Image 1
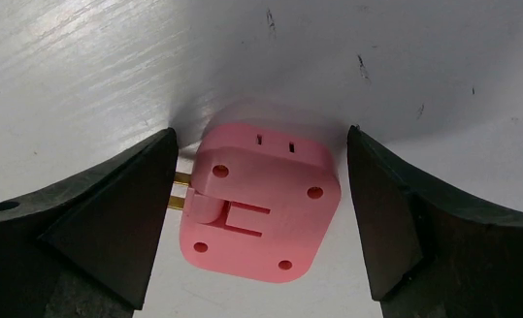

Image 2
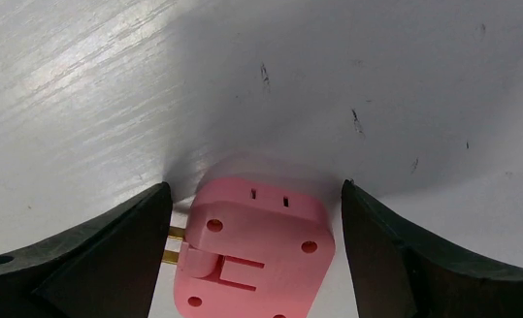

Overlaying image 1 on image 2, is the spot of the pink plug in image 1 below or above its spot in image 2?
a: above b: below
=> a
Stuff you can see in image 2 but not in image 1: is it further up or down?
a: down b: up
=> b
